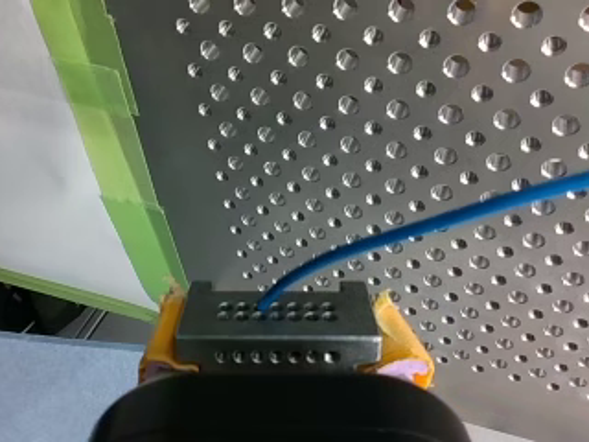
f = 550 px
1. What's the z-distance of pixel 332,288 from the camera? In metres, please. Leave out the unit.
0.324
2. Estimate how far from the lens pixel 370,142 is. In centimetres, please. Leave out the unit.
24.0
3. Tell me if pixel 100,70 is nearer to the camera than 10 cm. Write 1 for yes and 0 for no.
0
